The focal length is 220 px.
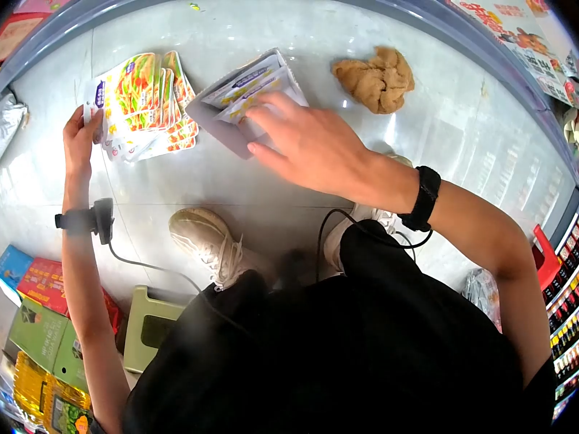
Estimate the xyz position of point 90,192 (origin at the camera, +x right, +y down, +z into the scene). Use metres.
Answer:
(-0.472, -0.059, 0.370)

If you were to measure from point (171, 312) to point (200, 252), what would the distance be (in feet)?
0.926

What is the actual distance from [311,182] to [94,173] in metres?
0.469

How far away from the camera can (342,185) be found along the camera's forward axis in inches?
8.24

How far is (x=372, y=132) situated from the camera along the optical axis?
0.355 m

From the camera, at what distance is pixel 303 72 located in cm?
28.6

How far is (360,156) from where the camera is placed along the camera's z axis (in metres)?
0.205

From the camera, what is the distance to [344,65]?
0.262 m

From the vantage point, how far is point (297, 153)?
201 millimetres

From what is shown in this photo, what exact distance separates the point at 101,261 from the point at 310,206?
0.650 meters

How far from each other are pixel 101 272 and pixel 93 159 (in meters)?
0.427

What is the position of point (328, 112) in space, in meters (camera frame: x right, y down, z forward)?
(0.039, -0.103, 0.202)

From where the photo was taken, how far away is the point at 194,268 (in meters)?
0.535

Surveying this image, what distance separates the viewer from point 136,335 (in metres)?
0.450

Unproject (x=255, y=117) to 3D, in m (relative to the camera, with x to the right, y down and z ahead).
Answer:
(-0.035, -0.103, 0.213)

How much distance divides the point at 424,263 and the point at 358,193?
23.26 inches

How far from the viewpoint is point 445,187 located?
0.592ft

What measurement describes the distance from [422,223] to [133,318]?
0.728 meters
